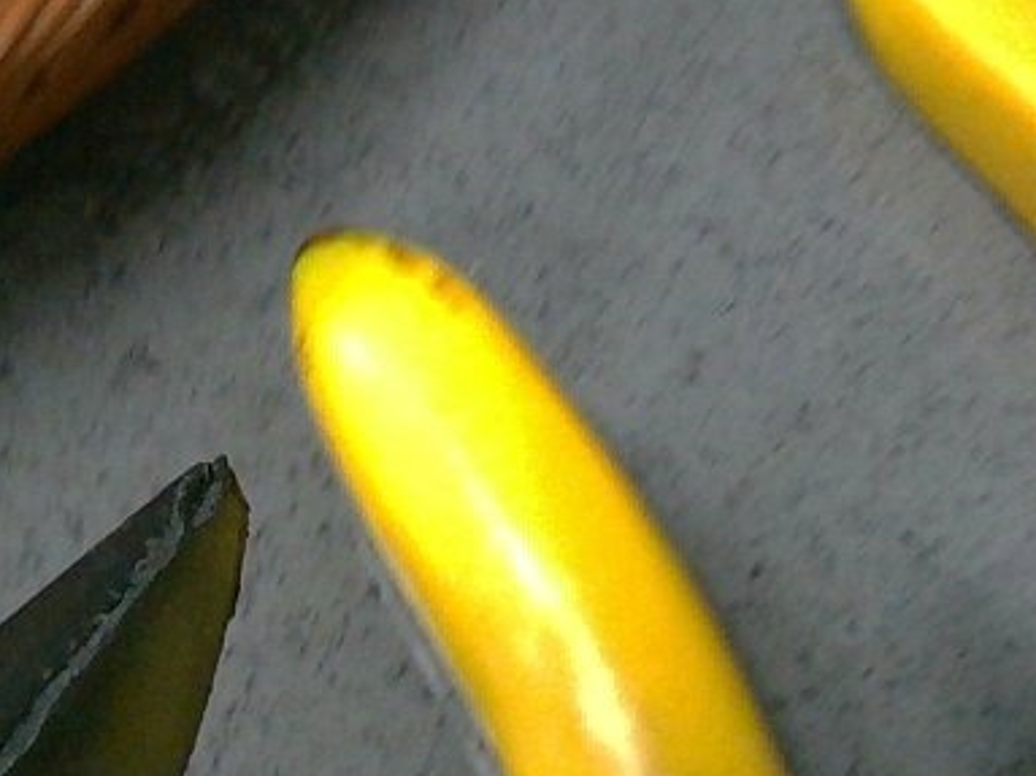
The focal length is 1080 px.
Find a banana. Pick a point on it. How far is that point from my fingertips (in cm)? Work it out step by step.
Where the fingertips would meet: pixel (645, 490), depth ≈ 10.0 cm
Banana: pixel (574, 634), depth ≈ 14.4 cm
Ahead = object depth − fingertip depth = 14.4 − 10.0 = 4.4 cm
Right of the fingertips ≈ -0.6 cm
Down from the fingertips ≈ 2.9 cm
Straight-line distance = √(ahead² + right² + down²) = √(4.4² + (-0.6)² + 2.9²) = 5.3 cm
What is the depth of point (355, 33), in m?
0.245
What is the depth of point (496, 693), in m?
0.144
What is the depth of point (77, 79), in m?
0.183
